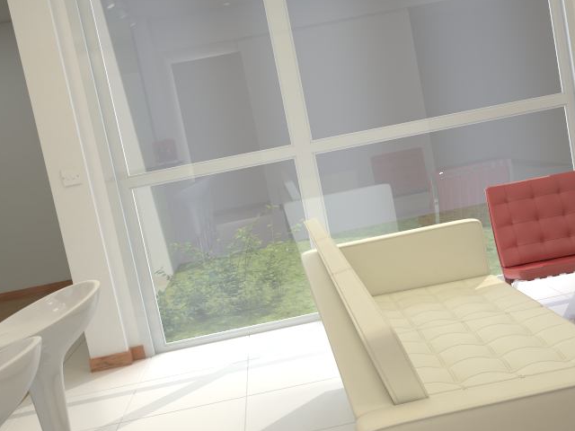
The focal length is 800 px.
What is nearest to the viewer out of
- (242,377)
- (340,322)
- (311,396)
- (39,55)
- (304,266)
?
(340,322)

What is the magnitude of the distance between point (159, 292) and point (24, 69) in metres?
1.75

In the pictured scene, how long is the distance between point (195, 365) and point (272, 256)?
96cm

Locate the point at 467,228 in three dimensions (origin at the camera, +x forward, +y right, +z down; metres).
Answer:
(4.16, 0.95, 0.07)

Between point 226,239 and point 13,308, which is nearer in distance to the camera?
point 226,239

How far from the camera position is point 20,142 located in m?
9.51

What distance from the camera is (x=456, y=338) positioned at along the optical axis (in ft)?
10.4

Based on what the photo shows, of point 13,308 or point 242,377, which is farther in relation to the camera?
point 13,308

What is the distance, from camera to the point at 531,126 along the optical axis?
564 centimetres

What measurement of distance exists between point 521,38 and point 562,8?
352 millimetres

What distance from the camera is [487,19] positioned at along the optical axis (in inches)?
219

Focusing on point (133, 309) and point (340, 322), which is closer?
point (340, 322)

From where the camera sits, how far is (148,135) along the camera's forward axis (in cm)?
556

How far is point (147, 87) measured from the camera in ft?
18.1

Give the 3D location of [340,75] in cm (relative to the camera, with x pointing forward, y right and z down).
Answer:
(556, 38, -98)

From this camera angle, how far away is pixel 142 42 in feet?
18.0

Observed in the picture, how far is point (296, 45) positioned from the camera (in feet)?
18.1

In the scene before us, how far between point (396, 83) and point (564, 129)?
50.0 inches

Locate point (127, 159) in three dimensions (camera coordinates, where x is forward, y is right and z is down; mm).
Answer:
(5569, -1108, -389)

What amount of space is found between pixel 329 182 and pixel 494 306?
226 cm

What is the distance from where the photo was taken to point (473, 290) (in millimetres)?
3933

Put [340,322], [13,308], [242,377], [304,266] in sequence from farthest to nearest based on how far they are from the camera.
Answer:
[13,308] > [242,377] > [304,266] > [340,322]

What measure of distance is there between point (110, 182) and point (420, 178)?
2162mm
